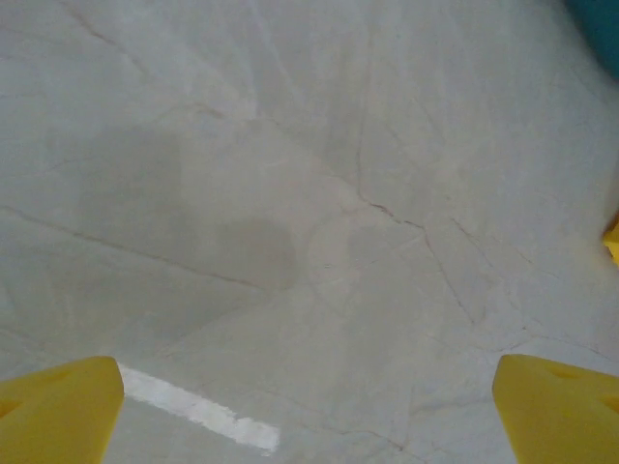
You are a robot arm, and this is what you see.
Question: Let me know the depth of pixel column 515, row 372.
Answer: 8.5 centimeters

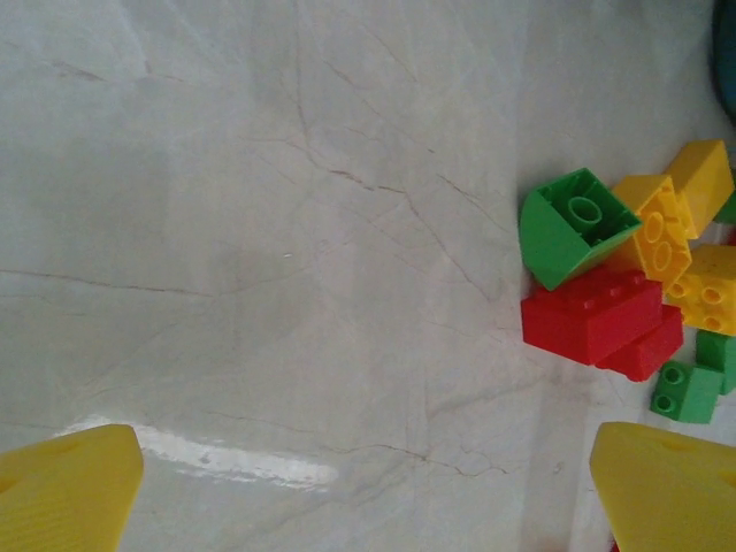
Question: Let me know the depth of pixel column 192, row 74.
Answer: 11.5 centimeters

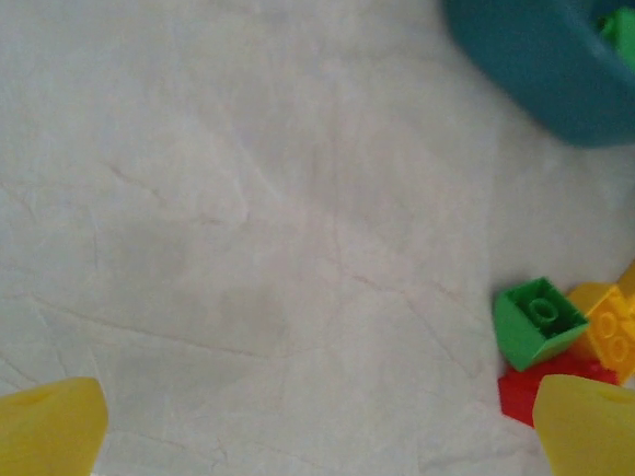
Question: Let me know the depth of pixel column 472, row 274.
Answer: 22.0 centimeters

